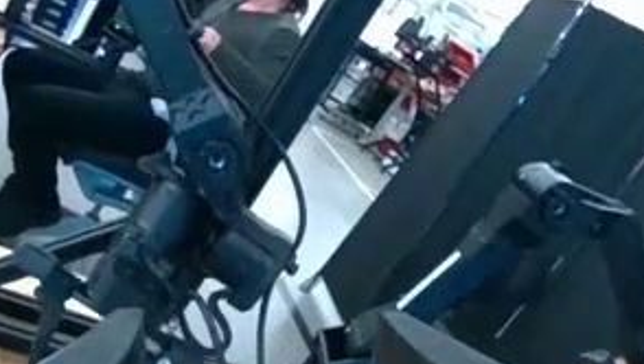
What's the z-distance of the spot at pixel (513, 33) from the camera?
Approx. 3.02 metres.
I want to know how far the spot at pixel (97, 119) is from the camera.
Approx. 1.86 metres.
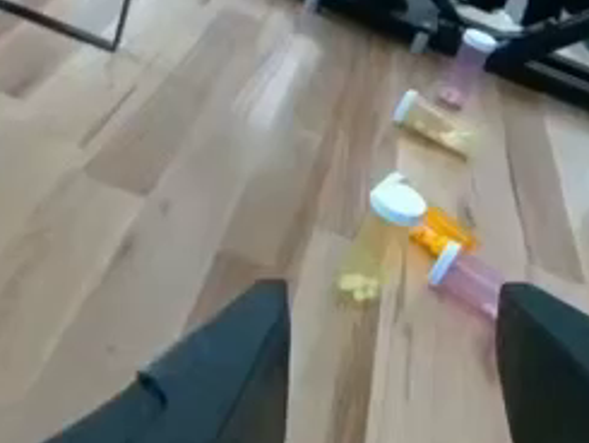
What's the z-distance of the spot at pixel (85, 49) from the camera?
Approx. 0.51 metres.
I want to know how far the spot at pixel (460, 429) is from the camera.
Approx. 0.35 metres.
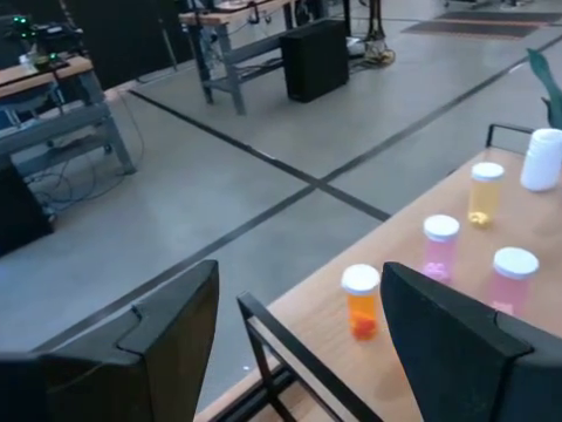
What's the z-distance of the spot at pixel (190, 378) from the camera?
Approx. 0.08 metres.
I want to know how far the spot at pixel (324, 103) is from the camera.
Approx. 3.41 metres.
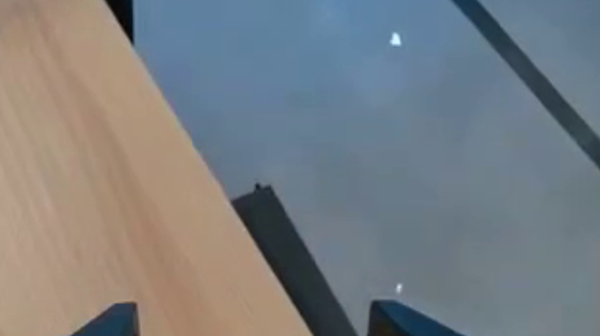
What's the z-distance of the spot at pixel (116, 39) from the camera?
Approx. 0.32 metres.
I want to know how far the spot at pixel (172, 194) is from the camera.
Approx. 0.29 metres.
